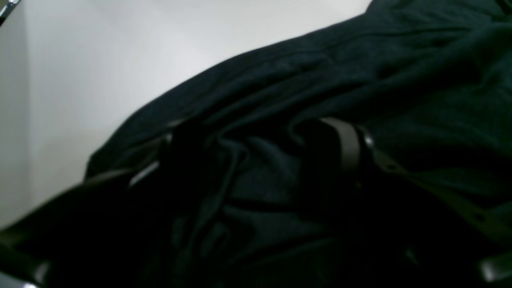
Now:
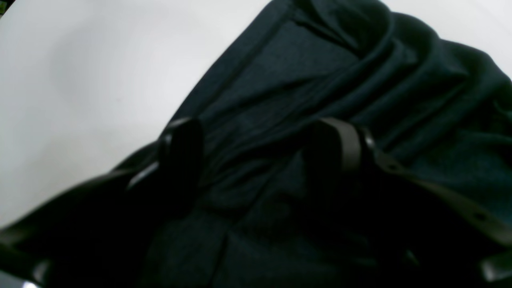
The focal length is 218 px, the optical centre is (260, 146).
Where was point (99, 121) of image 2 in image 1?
out of view
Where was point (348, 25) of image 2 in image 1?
out of view
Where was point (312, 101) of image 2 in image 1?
moved
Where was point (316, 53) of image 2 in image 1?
out of view
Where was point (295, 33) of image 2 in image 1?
out of view
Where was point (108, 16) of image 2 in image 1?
out of view
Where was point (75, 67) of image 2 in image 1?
out of view
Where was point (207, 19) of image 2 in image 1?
out of view
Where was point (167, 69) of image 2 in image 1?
out of view
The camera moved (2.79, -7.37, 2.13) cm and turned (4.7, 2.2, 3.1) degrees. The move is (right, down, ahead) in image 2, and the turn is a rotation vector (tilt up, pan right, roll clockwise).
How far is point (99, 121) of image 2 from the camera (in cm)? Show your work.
Match in image 1: out of view, so can't triangulate
Depth by eye ~ 13.1 cm
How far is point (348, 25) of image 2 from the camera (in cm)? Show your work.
Match in image 1: out of view, so can't triangulate
Depth by eye ~ 14.3 cm
